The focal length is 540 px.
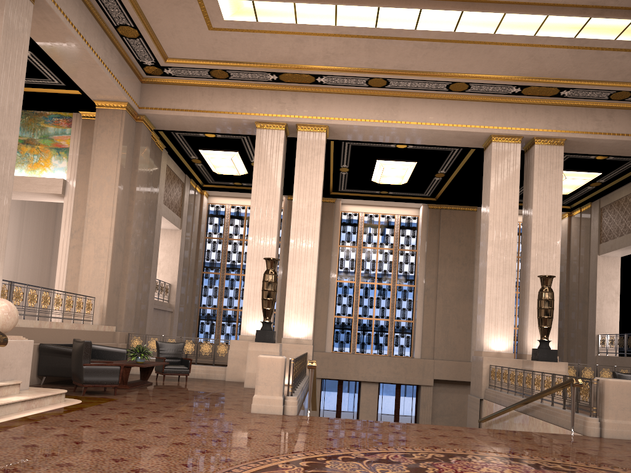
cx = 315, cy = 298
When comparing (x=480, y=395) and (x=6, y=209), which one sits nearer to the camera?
(x=6, y=209)

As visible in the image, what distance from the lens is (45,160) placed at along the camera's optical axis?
13521 mm

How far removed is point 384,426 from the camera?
7150 millimetres

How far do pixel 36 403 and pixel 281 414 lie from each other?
10.2 feet

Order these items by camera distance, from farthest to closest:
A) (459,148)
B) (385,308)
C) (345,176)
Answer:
(385,308), (345,176), (459,148)

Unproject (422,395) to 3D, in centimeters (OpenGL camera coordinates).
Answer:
(377, -340, -1914)

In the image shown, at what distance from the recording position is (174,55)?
1233cm

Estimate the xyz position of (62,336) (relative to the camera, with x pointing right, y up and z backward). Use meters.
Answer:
(-4.81, -0.72, -10.33)

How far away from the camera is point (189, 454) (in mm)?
4739

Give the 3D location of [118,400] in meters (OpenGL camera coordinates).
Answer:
(-2.88, -1.49, -7.94)

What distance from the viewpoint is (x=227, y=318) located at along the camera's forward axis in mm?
20424

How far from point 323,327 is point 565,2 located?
41.1ft

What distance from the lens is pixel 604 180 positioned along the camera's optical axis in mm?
16501

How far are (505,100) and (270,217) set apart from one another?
635cm

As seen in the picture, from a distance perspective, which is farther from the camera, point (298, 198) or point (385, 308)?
point (385, 308)

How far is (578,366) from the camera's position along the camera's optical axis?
12.9 metres

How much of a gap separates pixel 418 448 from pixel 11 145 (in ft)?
24.8

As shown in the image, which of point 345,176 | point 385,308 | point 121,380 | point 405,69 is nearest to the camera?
point 121,380

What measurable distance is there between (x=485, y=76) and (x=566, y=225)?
31.3 feet

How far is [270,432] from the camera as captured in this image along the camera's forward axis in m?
6.14

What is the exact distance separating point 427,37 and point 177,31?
5.17 m

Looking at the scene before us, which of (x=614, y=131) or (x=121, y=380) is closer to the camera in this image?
(x=121, y=380)

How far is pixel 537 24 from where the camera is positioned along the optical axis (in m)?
10.3
